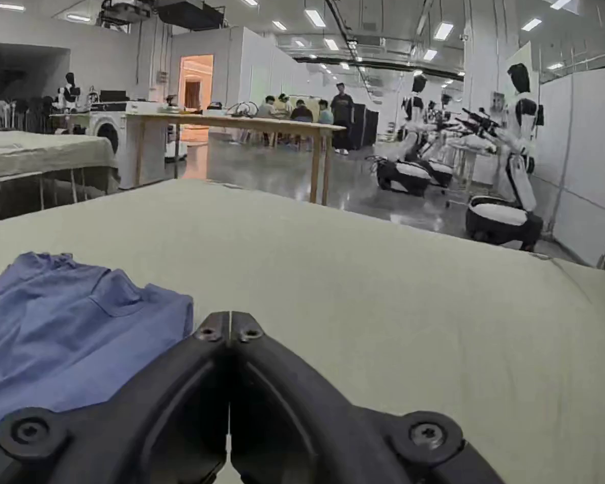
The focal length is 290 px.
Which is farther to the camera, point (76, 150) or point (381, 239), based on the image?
point (76, 150)

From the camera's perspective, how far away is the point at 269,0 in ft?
20.76

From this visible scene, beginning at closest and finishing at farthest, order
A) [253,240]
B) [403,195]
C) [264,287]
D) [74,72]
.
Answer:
[264,287], [253,240], [403,195], [74,72]

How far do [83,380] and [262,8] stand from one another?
31.112 feet

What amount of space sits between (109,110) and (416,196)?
3708 millimetres

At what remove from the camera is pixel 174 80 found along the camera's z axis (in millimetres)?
6513

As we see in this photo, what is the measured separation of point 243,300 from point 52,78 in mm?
7674

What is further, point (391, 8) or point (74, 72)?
point (391, 8)

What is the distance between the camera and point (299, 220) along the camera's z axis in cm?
92.3

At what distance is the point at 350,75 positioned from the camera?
744.1 centimetres

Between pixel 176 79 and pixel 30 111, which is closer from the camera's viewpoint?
pixel 30 111

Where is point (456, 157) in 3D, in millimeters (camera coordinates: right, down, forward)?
(2624, -1253, 4329)

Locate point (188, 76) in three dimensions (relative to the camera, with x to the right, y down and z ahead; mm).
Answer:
(-3002, -4541, 6564)

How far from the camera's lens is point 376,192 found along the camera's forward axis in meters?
3.66

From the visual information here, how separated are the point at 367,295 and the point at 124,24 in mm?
8553

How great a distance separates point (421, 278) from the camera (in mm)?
661

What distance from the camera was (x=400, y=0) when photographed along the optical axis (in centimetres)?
592.3

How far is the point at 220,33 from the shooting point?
5754 millimetres

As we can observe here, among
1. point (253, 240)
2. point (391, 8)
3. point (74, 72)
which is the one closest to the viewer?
point (253, 240)

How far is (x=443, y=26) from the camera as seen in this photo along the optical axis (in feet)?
16.21

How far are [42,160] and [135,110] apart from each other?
3.927ft

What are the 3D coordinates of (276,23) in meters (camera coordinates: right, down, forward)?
(-0.442, -6.472, 6.965)

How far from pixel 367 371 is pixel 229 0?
371.20 inches
